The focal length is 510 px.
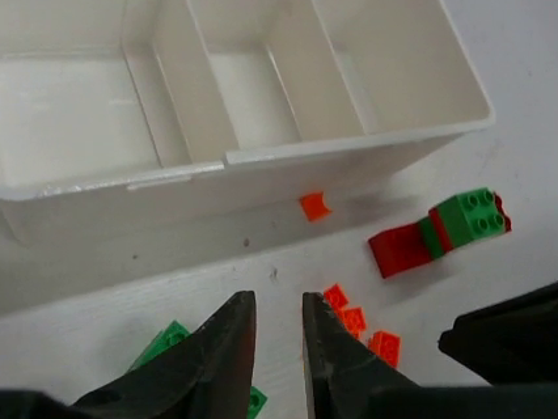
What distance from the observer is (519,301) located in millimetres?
248

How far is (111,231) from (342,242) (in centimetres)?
15.6

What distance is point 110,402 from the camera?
7.0cm

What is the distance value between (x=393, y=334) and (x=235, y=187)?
159 millimetres

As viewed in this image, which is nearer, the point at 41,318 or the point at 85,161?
the point at 41,318

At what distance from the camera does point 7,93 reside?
30.1cm

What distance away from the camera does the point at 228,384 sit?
0.349ft

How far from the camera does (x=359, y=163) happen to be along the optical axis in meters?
0.312

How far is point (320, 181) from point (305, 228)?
0.040m

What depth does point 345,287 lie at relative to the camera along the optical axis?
0.347m

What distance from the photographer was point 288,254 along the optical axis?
33.9cm

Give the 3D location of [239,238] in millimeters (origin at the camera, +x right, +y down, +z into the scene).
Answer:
(-25, 19, 328)

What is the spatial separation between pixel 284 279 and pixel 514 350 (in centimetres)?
14.5

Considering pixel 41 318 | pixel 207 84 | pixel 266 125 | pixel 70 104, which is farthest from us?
pixel 266 125

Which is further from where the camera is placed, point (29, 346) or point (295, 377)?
point (295, 377)

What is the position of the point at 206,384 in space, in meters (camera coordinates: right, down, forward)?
(-0.012, 0.029, 0.084)

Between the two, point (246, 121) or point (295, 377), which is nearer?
point (295, 377)

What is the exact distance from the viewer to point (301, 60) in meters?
0.357

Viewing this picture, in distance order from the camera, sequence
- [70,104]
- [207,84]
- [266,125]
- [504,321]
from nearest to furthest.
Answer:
[504,321], [207,84], [70,104], [266,125]

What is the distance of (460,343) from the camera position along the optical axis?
0.869ft

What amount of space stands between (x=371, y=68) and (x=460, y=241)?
167mm

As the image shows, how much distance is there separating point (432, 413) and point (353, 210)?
0.345 metres

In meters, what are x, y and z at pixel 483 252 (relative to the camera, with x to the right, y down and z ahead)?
(0.170, 0.035, 0.415)
